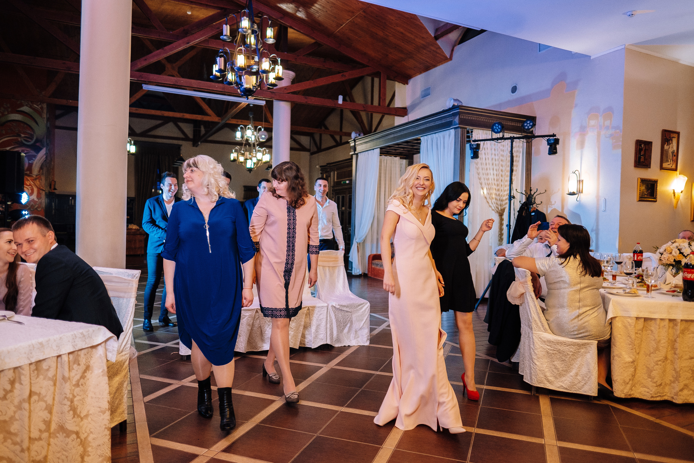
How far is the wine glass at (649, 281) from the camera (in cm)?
352.5
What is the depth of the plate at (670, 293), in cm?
374.0
